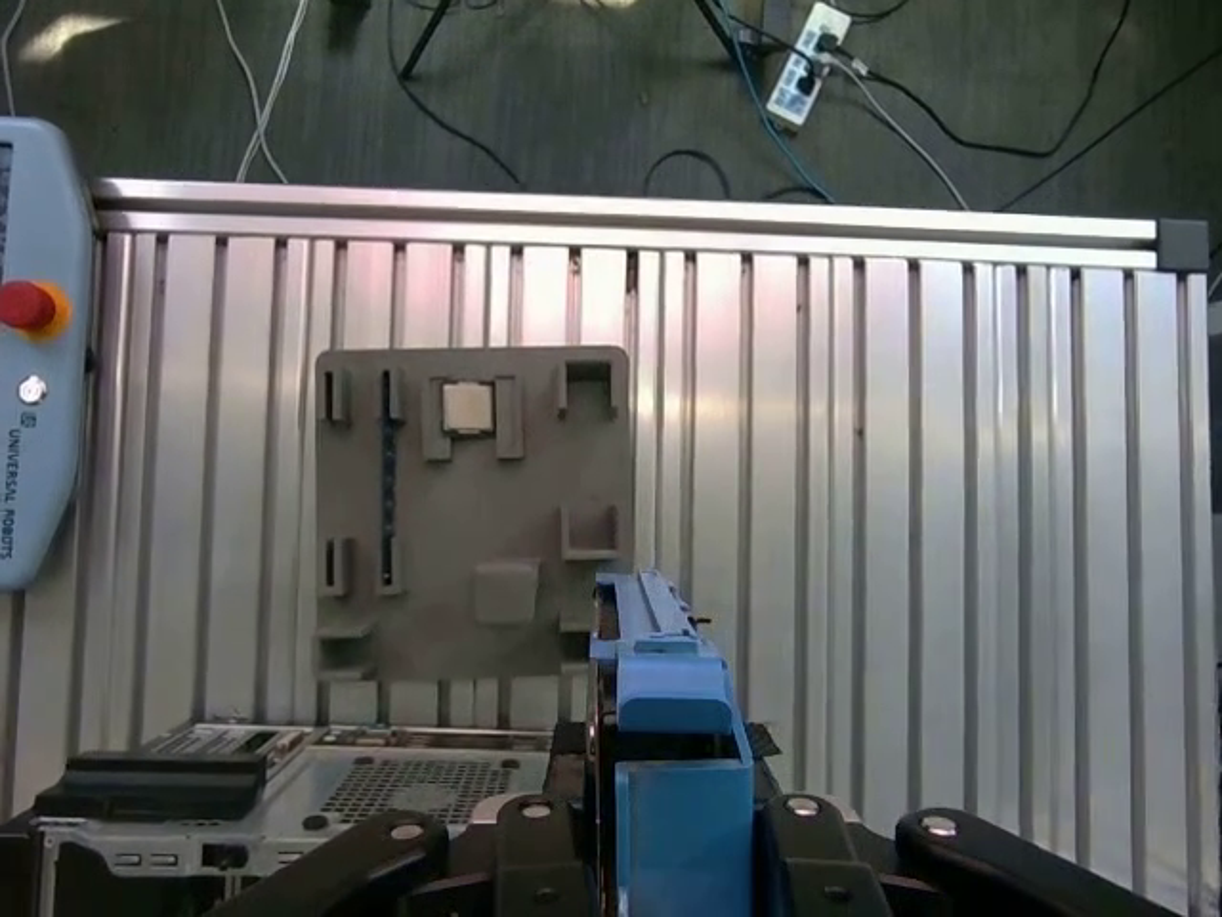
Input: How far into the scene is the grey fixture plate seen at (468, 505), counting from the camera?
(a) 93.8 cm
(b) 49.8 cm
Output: (b) 49.8 cm
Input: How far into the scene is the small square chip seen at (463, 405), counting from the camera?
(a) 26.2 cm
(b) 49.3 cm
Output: (b) 49.3 cm
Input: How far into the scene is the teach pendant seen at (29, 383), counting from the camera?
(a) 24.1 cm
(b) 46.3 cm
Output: (b) 46.3 cm
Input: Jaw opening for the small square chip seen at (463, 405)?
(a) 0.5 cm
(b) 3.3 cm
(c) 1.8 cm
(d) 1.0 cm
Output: (b) 3.3 cm
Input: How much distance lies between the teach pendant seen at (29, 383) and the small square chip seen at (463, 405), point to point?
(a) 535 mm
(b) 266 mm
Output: (b) 266 mm
